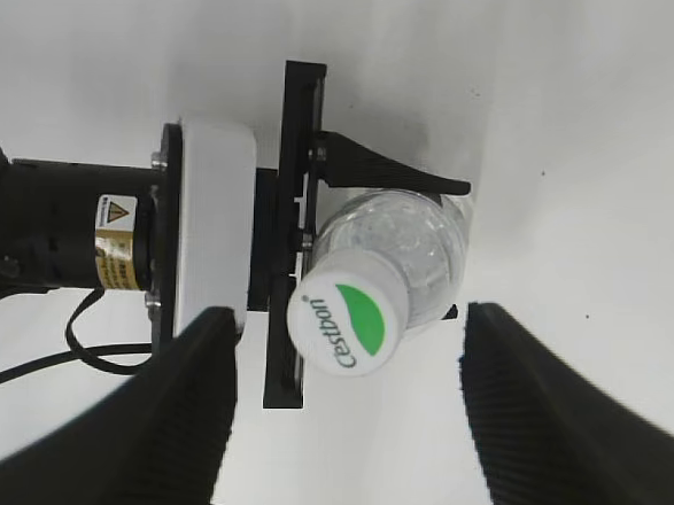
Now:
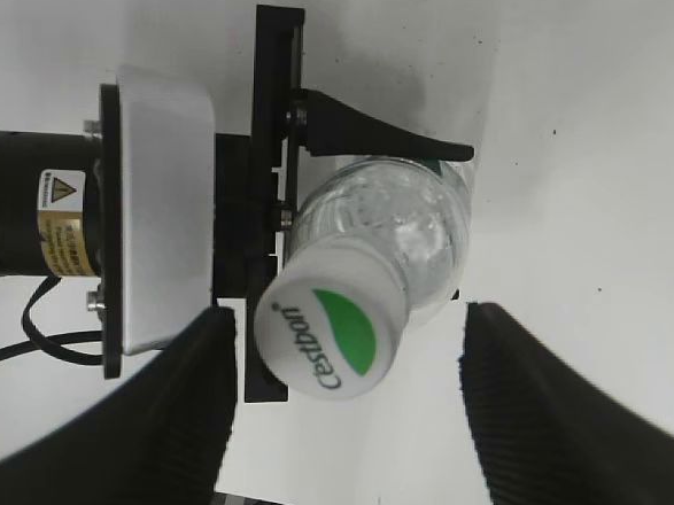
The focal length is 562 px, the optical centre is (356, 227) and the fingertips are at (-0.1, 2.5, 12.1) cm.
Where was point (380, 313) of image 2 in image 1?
[389, 304]
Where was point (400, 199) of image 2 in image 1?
[406, 224]
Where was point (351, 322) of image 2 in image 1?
[365, 311]
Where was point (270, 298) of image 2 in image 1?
[300, 292]
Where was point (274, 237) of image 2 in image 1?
[296, 256]
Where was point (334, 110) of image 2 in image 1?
[350, 149]
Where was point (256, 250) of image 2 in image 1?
[281, 267]
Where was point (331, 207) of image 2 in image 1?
[348, 227]
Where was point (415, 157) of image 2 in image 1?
[419, 190]
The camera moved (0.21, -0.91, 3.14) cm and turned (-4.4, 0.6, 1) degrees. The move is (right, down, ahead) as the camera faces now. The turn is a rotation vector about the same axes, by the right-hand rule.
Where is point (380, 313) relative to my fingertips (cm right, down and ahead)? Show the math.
In image 1: (389, 304)
Lens distortion: small
Without the rotation = (389, 304) rotated by (4.4, -0.6, -1) degrees = (384, 260)
Parallax in y = 260 - 313 = -53 px
Pixels from centre = 260 - 227 = 33 px
Depth = (focal length * move down - pixels from centre * move ahead) / parallax = (562 * (-0.91) - 33 * 3.14) / (-53) = (-511.42 - 103.62) / (-53) = -615.04 / (-53) = 11.6 cm
Right of the camera = (x - centre x) * depth / focal length = (380 - 356) * 11.6 / 562 = 0.5 cm
Down from the camera = (y - centre y) * depth / focal length = (313 - 227) * 11.6 / 562 = 1.8 cm
From the fingertips = (right, down, depth) - fingertips = (0.5, 1.8, 11.6) - (-0.1, 2.5, 12.1) = (0.6, -0.7, -0.5) cm
Would closing now pinch that exact spot? yes
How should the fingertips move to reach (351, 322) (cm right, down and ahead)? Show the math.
In image 1: (365, 311)
Lens distortion: small
Without the rotation = (365, 311) rotated by (4.4, -0.6, -1) degrees = (360, 267)
Parallax in y = 267 - 322 = -55 px
Pixels from centre = 267 - 227 = 40 px
Depth = (focal length * move down - pixels from centre * move ahead) / parallax = (562 * (-0.91) - 40 * 3.14) / (-55) = (-511.42 - 125.6) / (-55) = -637.02 / (-55) = 11.6 cm
Right of the camera = (x - centre x) * depth / focal length = (351 - 356) * 11.6 / 562 = -0.1 cm
Down from the camera = (y - centre y) * depth / focal length = (322 - 227) * 11.6 / 562 = 2.0 cm
From the fingertips = (right, down, depth) - fingertips = (-0.1, 2.0, 11.6) - (-0.1, 2.5, 12.1) = (0.0, -0.5, -0.5) cm
Would closing now pinch that exact spot? yes
